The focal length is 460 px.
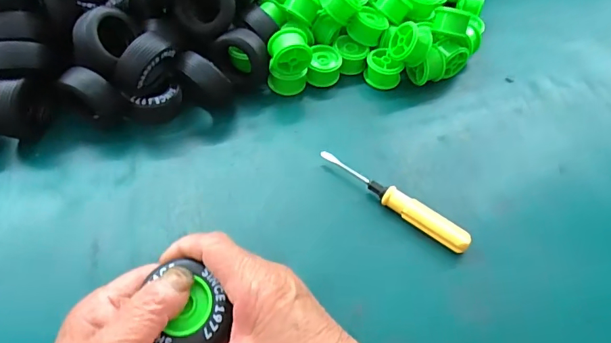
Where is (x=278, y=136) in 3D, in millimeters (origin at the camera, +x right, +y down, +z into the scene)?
(-22, -29, 375)

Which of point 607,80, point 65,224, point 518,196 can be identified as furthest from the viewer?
point 607,80

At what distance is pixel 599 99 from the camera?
43.6cm

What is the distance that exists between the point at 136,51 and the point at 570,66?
40.7 cm

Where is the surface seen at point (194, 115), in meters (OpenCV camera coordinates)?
(-0.094, -0.048, 0.387)

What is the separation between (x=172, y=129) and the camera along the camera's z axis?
1.236 feet

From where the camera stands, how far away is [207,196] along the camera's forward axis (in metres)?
0.340

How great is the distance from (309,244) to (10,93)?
23.7 cm

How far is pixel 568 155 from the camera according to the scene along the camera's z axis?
0.389m

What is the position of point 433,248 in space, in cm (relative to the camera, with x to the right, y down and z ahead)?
(9.1, 5.5, 32.7)

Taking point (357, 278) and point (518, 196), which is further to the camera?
point (518, 196)

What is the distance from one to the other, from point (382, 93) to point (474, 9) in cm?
14.3

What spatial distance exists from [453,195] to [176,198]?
0.211m

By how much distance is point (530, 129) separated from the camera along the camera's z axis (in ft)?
1.315

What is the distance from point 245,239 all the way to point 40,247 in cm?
13.5

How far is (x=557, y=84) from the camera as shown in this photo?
43.8 centimetres

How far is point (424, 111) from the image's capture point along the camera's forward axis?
40.6 cm

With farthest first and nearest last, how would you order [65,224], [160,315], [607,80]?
[607,80]
[65,224]
[160,315]

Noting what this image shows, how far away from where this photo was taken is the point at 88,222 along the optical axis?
318 millimetres

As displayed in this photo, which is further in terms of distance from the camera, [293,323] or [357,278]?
[357,278]

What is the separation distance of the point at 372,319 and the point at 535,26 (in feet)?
1.244

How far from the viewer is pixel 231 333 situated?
0.747 feet
